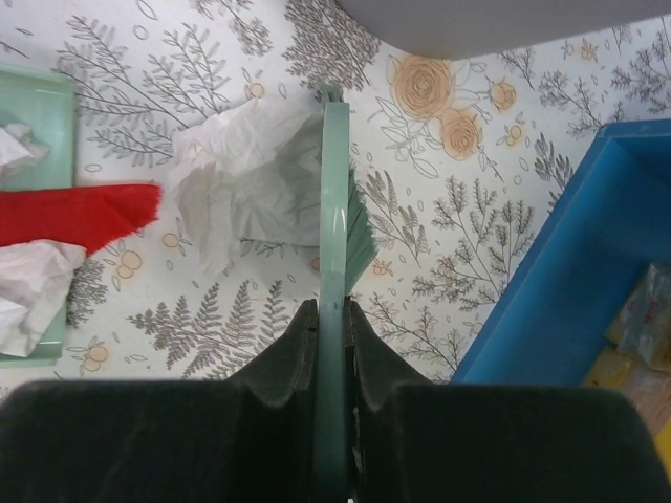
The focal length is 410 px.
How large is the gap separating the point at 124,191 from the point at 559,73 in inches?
11.12

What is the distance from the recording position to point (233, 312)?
0.833 feet

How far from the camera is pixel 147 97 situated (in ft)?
0.699

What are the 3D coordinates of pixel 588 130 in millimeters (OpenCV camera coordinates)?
(180, -90, 290)

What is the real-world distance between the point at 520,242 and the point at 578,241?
4.4 cm

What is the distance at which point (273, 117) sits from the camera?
9.01 inches

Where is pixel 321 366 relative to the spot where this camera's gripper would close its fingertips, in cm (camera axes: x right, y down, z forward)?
(-0.2, 0.8, -4.7)

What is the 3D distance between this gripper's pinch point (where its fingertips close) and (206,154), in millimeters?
126

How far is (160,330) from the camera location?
24.5 cm

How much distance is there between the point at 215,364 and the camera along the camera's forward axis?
259mm

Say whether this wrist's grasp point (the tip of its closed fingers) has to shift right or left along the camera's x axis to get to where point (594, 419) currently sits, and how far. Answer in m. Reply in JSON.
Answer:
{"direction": "right", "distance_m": 0.022}

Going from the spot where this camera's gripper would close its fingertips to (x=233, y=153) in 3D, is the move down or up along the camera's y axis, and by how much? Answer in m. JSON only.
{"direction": "up", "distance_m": 0.076}

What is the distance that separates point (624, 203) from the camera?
30.1 centimetres

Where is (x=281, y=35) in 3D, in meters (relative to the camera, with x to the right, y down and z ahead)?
(-0.030, -0.120, 0.222)

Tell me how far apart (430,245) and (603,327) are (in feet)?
0.557

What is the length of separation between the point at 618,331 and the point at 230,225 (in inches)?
11.70

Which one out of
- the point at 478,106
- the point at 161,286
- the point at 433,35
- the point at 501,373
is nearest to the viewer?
the point at 433,35

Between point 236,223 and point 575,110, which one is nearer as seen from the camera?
point 236,223

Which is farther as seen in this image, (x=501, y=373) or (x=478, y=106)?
(x=501, y=373)

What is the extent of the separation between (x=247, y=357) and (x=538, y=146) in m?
0.243

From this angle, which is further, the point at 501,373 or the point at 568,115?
the point at 501,373

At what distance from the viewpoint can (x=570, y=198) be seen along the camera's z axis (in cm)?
29.2

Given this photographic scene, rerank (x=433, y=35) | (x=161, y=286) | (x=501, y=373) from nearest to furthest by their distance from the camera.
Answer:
1. (x=433, y=35)
2. (x=161, y=286)
3. (x=501, y=373)

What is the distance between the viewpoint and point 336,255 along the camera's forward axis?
0.418 ft

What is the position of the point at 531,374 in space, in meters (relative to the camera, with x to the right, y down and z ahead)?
(0.153, 0.093, 0.320)

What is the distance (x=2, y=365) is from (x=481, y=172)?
308 millimetres

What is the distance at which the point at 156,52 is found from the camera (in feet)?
0.686
